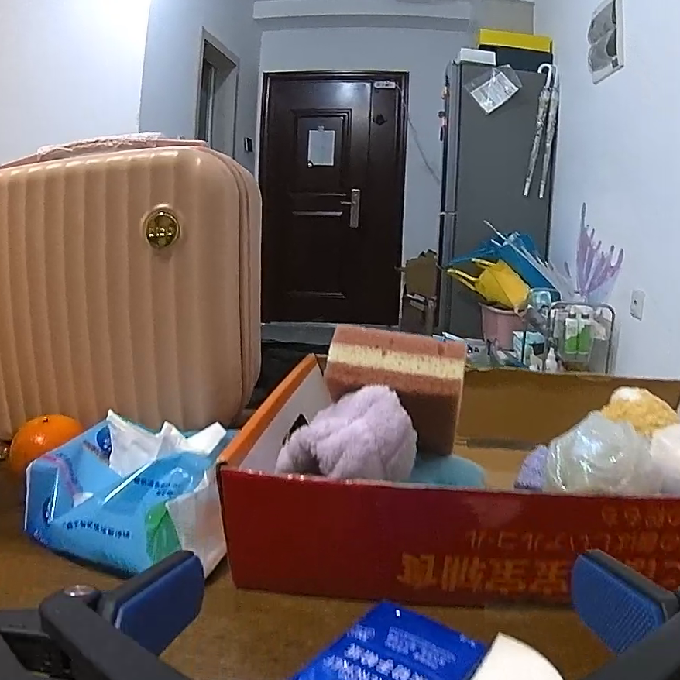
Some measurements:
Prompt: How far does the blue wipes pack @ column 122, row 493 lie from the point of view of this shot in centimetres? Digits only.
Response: 28.4

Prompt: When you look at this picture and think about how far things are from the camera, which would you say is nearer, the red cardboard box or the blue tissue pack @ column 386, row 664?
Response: blue tissue pack

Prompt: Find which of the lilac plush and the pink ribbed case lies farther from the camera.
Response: pink ribbed case

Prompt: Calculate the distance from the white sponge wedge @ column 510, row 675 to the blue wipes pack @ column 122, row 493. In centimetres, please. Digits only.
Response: 21.3

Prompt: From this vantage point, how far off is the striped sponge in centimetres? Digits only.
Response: 28.7

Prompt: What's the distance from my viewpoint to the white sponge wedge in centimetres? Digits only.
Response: 20.7

